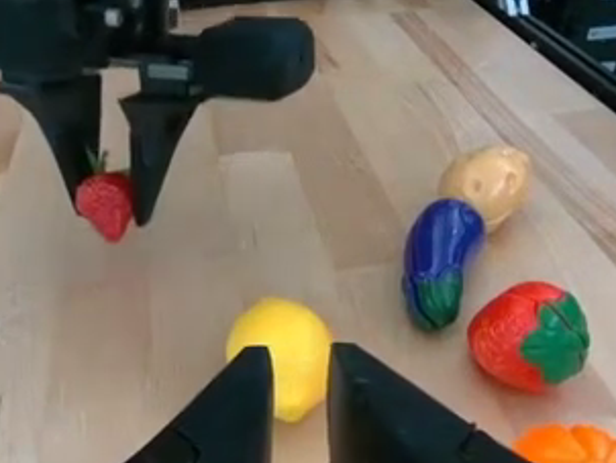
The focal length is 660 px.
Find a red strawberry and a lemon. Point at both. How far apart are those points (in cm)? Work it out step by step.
Red strawberry: pixel (105, 207), depth ≈ 32.4 cm
Lemon: pixel (278, 325), depth ≈ 25.6 cm
Offset across the image ≈ 9.6 cm
Depth offset = 32.4 − 25.6 = 6.8 cm
Total distance = √(offset across the image² + depth offset²) = √(9.6² + 6.8²) = 11.8 cm
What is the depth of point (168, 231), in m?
0.374
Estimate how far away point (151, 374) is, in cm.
29.1
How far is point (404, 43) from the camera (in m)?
0.571
